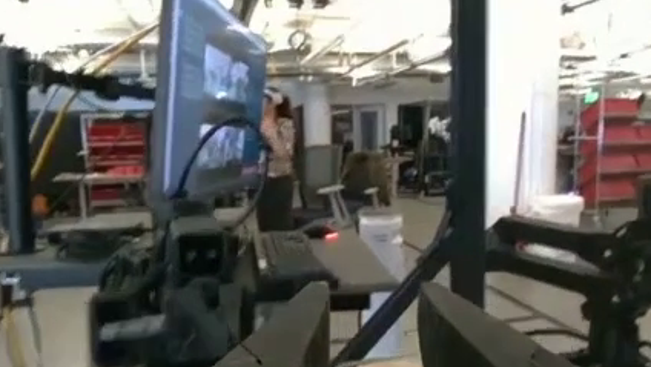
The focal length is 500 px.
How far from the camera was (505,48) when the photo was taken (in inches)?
148.04

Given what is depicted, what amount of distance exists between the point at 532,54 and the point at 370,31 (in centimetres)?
180.5

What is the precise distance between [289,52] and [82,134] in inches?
87.97

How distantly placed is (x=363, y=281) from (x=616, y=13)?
529.0 cm

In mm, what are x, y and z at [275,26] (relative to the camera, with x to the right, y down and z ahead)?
(-500, -1565, 5105)

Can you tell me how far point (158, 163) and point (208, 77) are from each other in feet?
0.778

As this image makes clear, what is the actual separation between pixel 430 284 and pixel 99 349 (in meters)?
0.356

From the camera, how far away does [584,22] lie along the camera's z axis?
5.052 metres

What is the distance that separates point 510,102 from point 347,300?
329.3 centimetres

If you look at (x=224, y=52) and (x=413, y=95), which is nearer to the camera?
(x=224, y=52)

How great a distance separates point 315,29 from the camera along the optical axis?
510.8 centimetres

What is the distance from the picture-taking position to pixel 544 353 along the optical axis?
7.0 centimetres

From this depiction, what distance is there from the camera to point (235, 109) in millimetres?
1177

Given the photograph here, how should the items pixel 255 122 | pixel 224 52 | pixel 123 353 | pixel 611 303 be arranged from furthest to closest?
pixel 255 122 → pixel 224 52 → pixel 611 303 → pixel 123 353

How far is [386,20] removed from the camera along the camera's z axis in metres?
5.068

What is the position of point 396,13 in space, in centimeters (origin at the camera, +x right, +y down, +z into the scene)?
(70.9, -168.3, 503.4)

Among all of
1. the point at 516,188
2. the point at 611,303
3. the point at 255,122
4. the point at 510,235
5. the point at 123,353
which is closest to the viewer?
the point at 123,353

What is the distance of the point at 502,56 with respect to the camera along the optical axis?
3.763 m

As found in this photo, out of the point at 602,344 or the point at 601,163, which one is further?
the point at 601,163

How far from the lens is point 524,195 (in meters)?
3.831

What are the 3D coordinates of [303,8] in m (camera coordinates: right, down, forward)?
(-0.219, -1.724, 5.036)

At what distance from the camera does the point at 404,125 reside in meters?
5.200

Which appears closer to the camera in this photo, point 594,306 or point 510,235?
point 594,306
